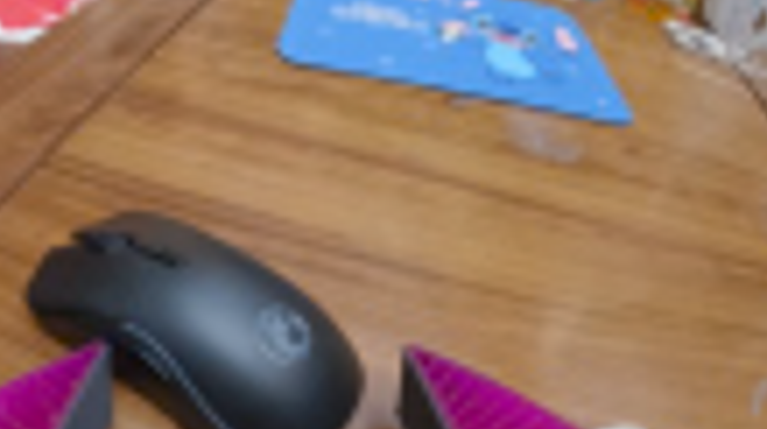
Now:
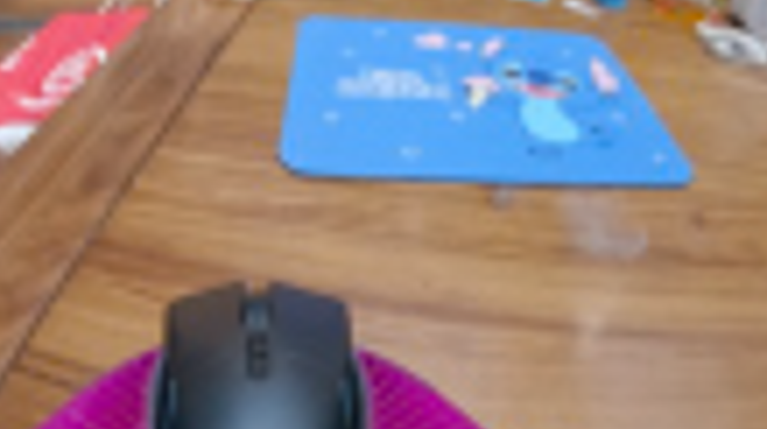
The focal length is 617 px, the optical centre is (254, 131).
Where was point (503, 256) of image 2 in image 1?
[451, 140]
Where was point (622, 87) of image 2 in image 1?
[581, 49]
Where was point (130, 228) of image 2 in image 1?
[148, 83]
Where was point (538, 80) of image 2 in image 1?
[506, 32]
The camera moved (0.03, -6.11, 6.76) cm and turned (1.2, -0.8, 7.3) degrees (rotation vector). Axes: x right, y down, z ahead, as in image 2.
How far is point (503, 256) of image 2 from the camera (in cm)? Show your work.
Same point in image 1: (451, 140)
Lens distortion: too large to triangulate
Depth by eye ≈ 26.9 cm
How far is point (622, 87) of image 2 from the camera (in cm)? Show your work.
Same point in image 1: (581, 49)
Lens distortion: too large to triangulate
Depth by eye ≈ 39.5 cm
